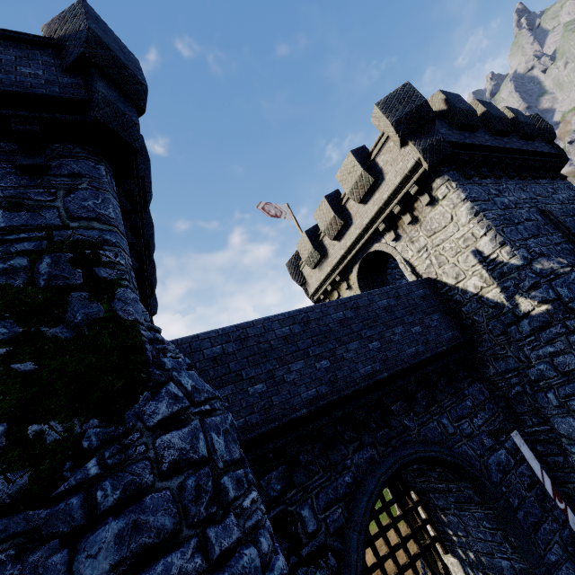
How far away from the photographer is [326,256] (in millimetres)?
15609

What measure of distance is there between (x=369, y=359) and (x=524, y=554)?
5.86 meters

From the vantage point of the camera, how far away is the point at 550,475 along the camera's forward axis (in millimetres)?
8656

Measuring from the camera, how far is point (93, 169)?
4.95 metres

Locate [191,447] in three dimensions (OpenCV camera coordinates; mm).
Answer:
(-1091, 1828, 3277)

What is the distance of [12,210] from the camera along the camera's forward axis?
4035 millimetres

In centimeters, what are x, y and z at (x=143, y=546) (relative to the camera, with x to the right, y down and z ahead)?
(-133, 239, 265)

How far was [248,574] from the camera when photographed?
2857 mm

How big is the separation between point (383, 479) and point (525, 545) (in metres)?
4.13

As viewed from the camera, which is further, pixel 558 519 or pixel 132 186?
pixel 558 519

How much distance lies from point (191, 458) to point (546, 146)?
1989 cm

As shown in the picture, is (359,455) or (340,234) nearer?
(359,455)

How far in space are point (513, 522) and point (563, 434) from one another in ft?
9.03

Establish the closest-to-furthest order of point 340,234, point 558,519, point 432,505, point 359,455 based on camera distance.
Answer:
point 359,455, point 558,519, point 432,505, point 340,234

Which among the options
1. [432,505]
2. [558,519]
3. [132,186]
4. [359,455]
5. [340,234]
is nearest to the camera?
[132,186]

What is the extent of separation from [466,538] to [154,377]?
10849 mm

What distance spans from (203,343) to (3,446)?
13.4 ft

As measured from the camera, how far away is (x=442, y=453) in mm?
7617

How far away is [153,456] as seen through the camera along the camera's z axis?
10.1ft

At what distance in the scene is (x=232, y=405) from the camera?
6273 mm

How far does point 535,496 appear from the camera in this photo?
26.7ft

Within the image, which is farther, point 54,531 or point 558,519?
point 558,519

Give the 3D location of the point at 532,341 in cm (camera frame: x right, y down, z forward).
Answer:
(712, 158, 836)
